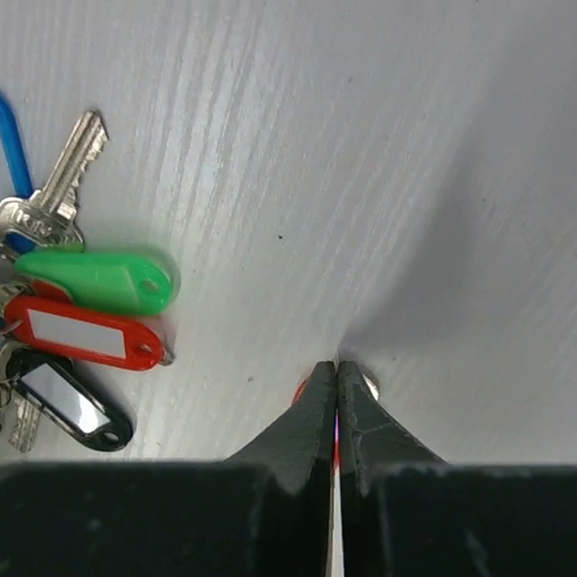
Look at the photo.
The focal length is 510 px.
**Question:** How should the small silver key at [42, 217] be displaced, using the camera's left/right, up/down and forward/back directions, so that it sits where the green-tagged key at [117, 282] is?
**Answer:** right by 0.020 m / down by 0.019 m / forward by 0.004 m

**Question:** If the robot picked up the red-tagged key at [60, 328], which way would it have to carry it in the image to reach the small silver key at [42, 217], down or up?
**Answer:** up

